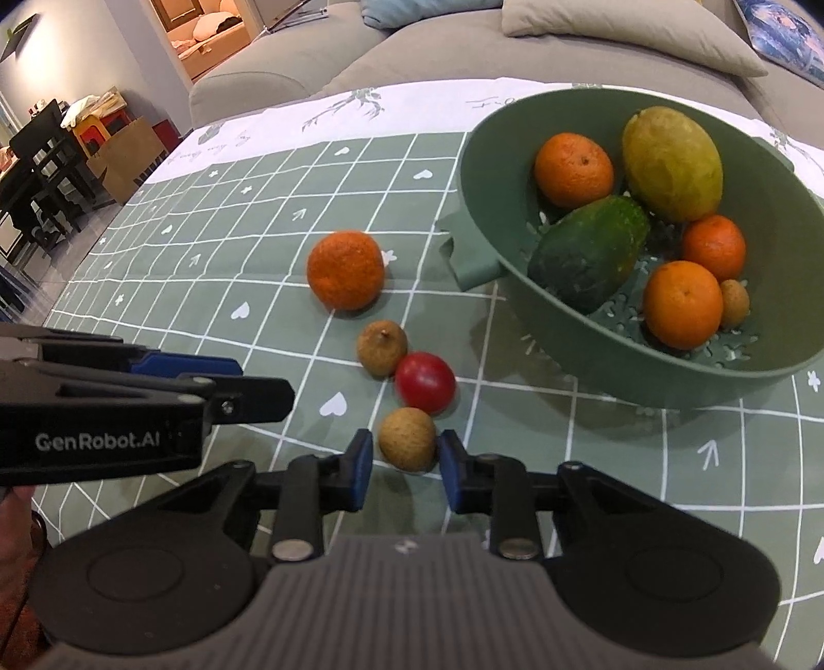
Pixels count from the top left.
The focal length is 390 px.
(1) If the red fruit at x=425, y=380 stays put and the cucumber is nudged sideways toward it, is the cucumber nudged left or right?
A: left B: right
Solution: A
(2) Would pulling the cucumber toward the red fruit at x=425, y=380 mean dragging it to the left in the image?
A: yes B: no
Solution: A
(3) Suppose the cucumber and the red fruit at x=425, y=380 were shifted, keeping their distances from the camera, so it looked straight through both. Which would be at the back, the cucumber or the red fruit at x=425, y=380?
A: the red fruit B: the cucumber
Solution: A
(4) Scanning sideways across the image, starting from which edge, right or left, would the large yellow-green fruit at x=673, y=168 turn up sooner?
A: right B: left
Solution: A
